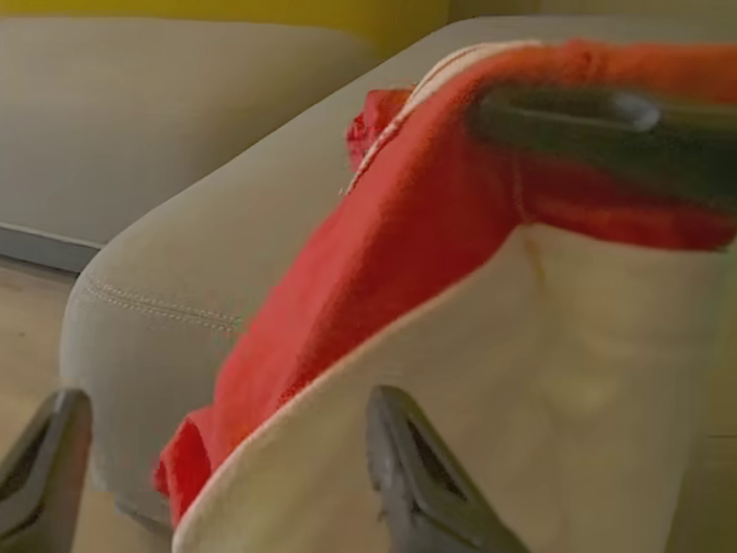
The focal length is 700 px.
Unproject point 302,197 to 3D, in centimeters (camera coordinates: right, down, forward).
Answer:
(-5.9, -6.9, 61.3)

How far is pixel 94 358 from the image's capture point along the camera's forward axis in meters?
0.54

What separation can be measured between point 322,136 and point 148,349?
1.115 ft

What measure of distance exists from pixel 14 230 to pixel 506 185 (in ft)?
3.75

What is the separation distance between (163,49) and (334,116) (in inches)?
19.97

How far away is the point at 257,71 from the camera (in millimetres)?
1059

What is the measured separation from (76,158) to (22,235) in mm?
224

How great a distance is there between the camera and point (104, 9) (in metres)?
1.47

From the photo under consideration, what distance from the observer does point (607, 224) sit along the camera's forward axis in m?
0.14

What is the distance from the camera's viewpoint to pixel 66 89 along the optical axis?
1.01m

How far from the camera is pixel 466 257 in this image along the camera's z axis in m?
0.14

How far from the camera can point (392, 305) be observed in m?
0.14

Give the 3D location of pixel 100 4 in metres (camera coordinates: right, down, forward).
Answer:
(-0.579, -0.591, 1.471)

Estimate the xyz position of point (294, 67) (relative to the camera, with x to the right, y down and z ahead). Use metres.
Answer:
(-0.118, -0.321, 1.092)

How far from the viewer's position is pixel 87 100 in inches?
38.29

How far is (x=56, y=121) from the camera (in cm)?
97.1
